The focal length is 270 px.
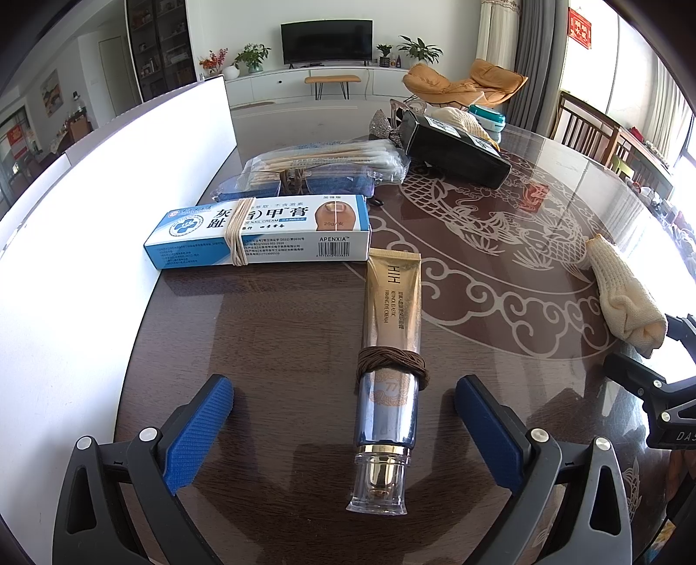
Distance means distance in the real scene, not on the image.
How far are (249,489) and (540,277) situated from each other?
0.215 m

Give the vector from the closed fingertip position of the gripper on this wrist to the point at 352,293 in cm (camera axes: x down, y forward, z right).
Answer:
(-3.9, 1.5, 0.6)

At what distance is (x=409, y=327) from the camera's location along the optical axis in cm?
11.1

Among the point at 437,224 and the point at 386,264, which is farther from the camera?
the point at 437,224

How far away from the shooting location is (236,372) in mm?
119

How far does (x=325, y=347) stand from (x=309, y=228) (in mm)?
61

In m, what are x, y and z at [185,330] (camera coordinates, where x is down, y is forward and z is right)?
(0.017, 0.132, -0.087)

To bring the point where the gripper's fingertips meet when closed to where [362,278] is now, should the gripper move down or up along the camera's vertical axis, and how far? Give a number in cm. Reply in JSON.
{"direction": "up", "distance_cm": 4.7}

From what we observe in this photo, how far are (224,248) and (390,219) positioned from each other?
0.373 feet

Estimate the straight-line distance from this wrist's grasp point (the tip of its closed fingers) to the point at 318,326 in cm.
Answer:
2.5

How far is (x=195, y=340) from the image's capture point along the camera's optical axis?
5.07 inches

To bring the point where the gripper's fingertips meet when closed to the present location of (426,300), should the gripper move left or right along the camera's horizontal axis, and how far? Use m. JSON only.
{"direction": "right", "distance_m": 0.047}

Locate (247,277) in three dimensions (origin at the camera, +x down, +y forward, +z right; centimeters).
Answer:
(-1.4, 15.3, -5.6)

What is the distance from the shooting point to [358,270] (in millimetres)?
154

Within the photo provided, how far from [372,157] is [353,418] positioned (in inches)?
7.52

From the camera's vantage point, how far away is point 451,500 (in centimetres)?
8.3

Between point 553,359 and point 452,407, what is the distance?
0.247 feet

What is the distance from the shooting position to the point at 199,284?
5.94 inches

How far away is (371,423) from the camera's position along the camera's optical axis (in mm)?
86

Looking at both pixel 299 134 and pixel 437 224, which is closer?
pixel 437 224

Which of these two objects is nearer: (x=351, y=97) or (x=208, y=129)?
(x=208, y=129)

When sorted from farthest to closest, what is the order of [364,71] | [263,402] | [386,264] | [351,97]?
[351,97] → [364,71] → [386,264] → [263,402]

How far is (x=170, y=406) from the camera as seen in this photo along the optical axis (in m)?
0.107

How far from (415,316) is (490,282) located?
0.236 feet

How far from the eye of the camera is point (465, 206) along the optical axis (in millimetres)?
196

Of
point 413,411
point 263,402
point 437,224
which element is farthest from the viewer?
point 437,224

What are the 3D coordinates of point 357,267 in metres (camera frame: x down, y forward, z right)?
(-0.020, 0.155, 0.010)
